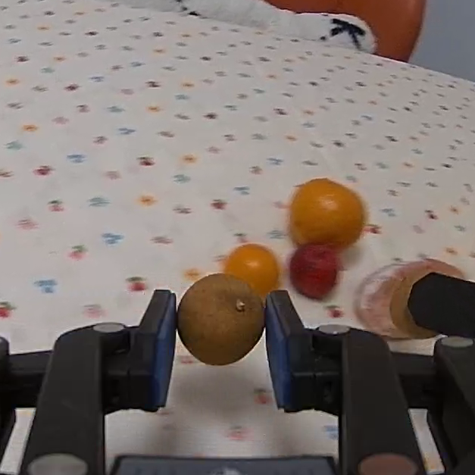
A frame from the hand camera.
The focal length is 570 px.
**Picture the camera frozen in place: which way must the red fruit at pixel (315, 264) move to reach the horizontal centre of the image?
(A) right
(B) left**
B

**Quick check: is the red fruit at pixel (315, 264) more than 0.4 inches wide?
(A) No
(B) Yes**
B

**Using the red fruit at pixel (315, 264) as the baseline, is the brown fruit at pixel (219, 308) farther from the camera or closer to it?
(A) closer
(B) farther**
A

**is the red fruit at pixel (315, 264) left or right of the brown fruit at pixel (219, 308) in this picture?
(A) left
(B) right**
B

